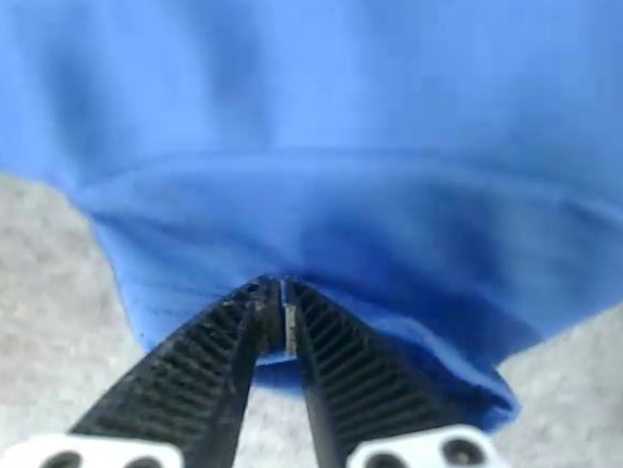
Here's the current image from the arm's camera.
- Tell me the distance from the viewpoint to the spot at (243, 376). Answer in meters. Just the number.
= 0.105
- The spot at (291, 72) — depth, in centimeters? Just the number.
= 10.7
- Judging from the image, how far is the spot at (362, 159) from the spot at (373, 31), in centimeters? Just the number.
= 2.8
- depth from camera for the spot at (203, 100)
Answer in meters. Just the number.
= 0.112
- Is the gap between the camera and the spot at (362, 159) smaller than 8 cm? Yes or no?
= no
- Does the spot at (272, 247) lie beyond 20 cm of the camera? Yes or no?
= no
